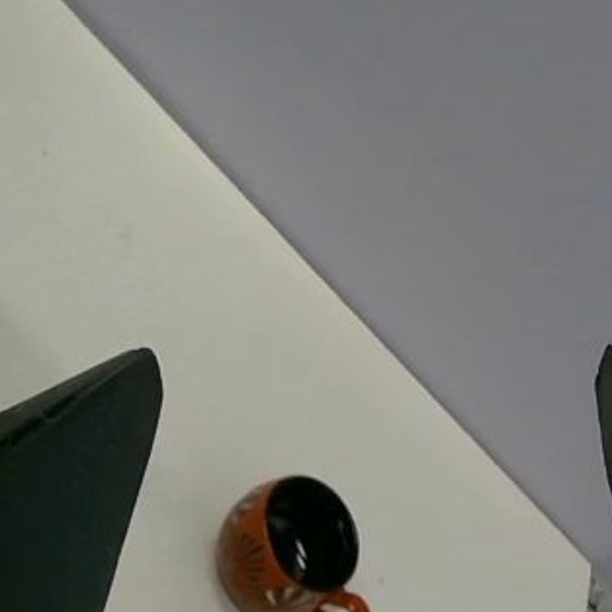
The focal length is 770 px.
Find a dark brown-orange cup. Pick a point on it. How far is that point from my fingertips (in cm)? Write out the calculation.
Where the fingertips would meet: pixel (375, 369), depth: about 14.9 cm
Dark brown-orange cup: pixel (302, 546), depth: about 49.6 cm
Forward = object depth - fingertip depth = 49.6 - 14.9 = 34.7 cm
Right of the fingertips: about -6.0 cm
Down from the fingertips: about 15.8 cm
Total distance = sqrt(forward^2 + right^2 + down^2) = sqrt(34.7^2 + (-6.0)^2 + 15.8^2) = 38.6 cm
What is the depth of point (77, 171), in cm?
57.4
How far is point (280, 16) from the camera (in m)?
0.621
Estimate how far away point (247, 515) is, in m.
0.456
